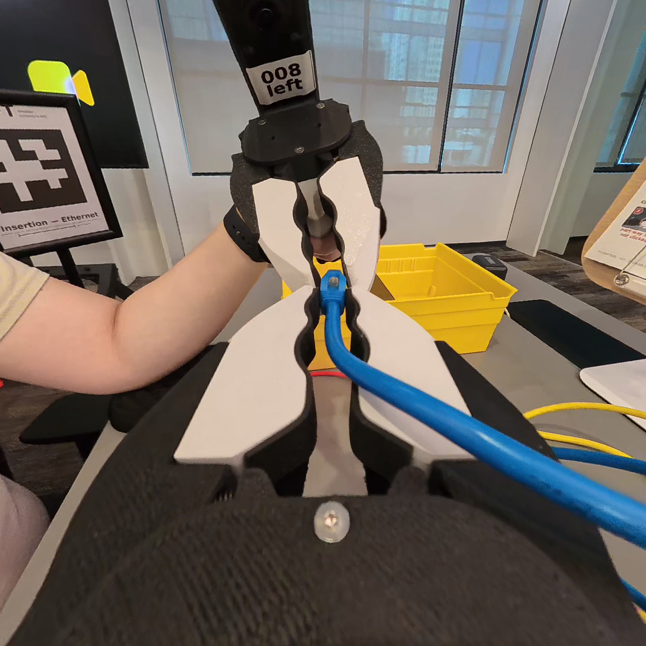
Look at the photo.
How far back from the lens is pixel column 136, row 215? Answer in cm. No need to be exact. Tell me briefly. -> Depth: 239 centimetres.
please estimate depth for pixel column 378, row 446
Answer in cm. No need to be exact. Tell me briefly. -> Around 7 centimetres.
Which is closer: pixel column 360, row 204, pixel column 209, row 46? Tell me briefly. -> Should be pixel column 360, row 204.
